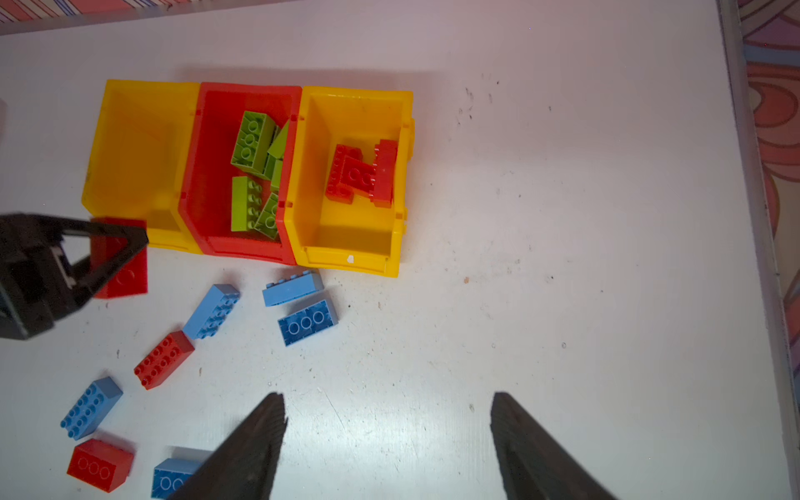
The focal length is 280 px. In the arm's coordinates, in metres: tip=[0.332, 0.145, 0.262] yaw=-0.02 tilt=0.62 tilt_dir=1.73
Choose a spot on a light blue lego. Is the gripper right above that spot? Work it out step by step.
Light blue lego: pixel (315, 318)
Going straight down, the gripper lands at: (407, 325)
Offset right in the image ~ -0.108 m
Offset up in the image ~ 0.009 m
Image right, in the arm's axes = (cos(yaw), sin(yaw)) = (cos(-0.02), sin(-0.02)) = (1.000, -0.020)
Image up, in the arm's axes = (-sin(yaw), cos(yaw)) = (0.020, 1.000)
Move = offset right * image right + offset up * image up = -0.108 * (1.000, -0.020) + 0.009 * (0.020, 1.000) = (-0.108, 0.011) m
Goal = tip + move = (0.332, 0.145) + (-0.108, 0.011) = (0.224, 0.156) m
Length of the move = sqrt((-0.108)**2 + 0.011**2) = 0.109 m
Lined up (within 0.02 m)? 0.109 >= 0.02, so no
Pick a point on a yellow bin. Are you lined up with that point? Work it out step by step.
Yellow bin: pixel (340, 235)
Going straight down, the gripper lands at: (407, 325)
Offset right in the image ~ -0.083 m
Offset up in the image ~ 0.104 m
Image right, in the arm's axes = (cos(yaw), sin(yaw)) = (cos(-0.02), sin(-0.02)) = (1.000, -0.020)
Image up, in the arm's axes = (-sin(yaw), cos(yaw)) = (0.020, 1.000)
Move = offset right * image right + offset up * image up = -0.083 * (1.000, -0.020) + 0.104 * (0.020, 1.000) = (-0.081, 0.106) m
Goal = tip + move = (0.332, 0.145) + (-0.081, 0.106) = (0.251, 0.251) m
Length of the move = sqrt((-0.081)**2 + 0.106**2) = 0.133 m
Lined up (within 0.02 m)? 0.133 >= 0.02, so no
